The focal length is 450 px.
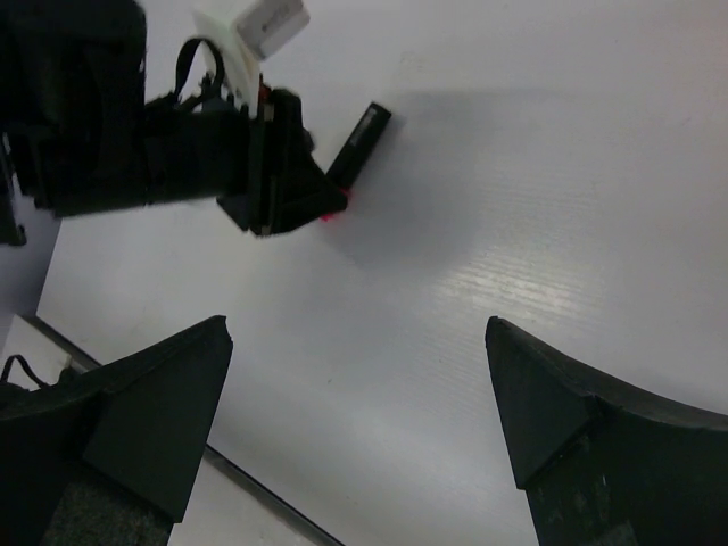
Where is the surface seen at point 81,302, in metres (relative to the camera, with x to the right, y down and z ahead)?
(-0.398, 0.044, 0.600)

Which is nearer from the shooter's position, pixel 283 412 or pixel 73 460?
pixel 73 460

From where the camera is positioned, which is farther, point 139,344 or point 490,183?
point 139,344

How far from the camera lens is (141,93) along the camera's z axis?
8.61 inches

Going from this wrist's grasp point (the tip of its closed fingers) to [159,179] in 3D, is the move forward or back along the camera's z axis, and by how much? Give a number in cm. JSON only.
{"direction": "forward", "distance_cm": 10.1}

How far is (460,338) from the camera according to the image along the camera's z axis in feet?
1.022

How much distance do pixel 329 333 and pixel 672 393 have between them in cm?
24.0

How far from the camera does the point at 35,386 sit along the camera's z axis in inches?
24.04

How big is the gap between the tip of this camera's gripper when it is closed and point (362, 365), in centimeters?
20.8

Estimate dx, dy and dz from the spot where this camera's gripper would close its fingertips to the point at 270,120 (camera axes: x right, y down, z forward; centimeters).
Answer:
(-5.8, -11.1, 12.4)

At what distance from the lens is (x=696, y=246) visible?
0.247 metres

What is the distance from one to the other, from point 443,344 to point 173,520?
0.232m

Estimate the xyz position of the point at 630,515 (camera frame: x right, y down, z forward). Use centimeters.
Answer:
(3.9, 3.7, 6.7)

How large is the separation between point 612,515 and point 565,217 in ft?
0.796

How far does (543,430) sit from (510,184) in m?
0.238

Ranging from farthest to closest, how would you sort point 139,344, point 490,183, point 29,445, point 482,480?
1. point 139,344
2. point 490,183
3. point 482,480
4. point 29,445

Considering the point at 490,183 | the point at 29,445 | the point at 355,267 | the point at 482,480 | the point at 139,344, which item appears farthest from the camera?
the point at 139,344

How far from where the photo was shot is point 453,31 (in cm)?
35.2

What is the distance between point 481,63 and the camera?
0.335 metres

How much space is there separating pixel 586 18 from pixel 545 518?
1.050 feet

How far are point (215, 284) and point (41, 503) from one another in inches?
15.98

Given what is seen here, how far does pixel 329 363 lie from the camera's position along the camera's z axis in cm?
36.7

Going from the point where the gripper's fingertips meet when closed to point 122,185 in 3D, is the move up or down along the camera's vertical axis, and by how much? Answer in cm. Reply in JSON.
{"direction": "up", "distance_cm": 6.4}

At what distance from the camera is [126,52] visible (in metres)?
0.198

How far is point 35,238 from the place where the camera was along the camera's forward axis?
67.9 centimetres

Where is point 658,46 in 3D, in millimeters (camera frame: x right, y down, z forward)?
(175, -138, 273)

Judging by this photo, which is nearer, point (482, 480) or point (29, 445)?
point (29, 445)
